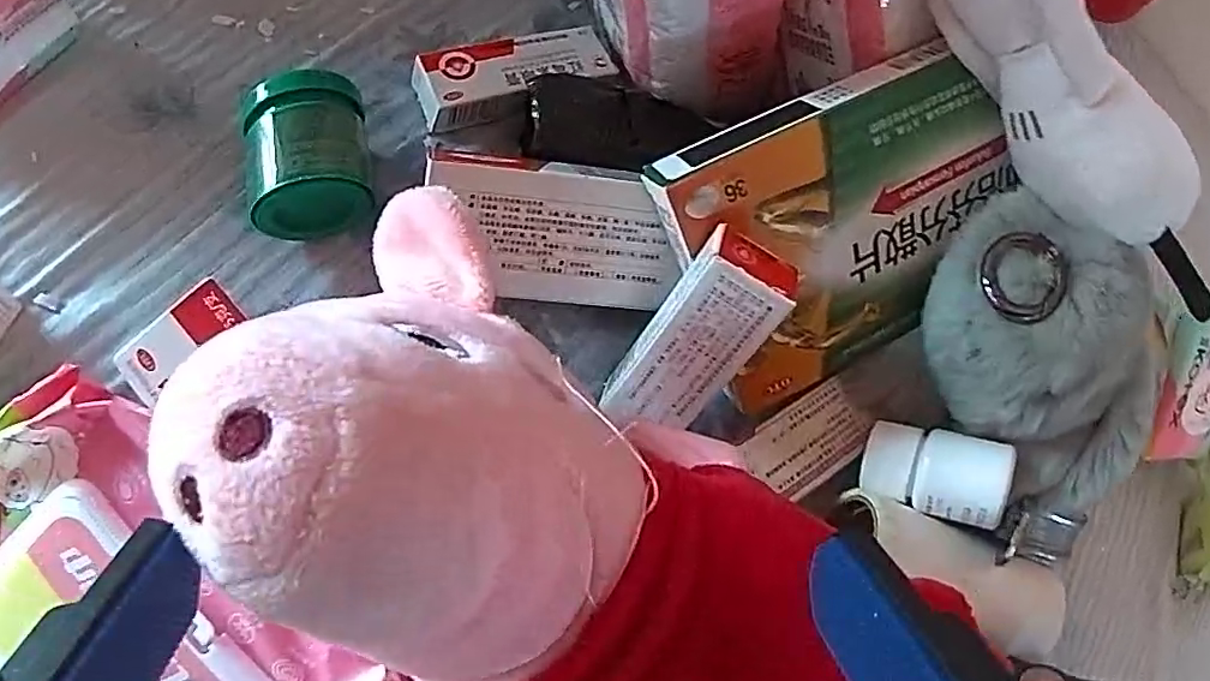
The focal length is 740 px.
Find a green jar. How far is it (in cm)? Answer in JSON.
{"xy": [303, 124], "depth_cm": 21.2}
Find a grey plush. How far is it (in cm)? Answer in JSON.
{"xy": [1070, 390], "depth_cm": 16.8}
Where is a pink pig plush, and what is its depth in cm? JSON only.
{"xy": [395, 477], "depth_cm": 9.7}
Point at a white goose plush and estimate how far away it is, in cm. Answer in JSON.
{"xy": [1096, 145], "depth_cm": 15.1}
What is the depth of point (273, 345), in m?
0.103
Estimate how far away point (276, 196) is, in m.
0.211
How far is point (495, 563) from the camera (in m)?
0.106
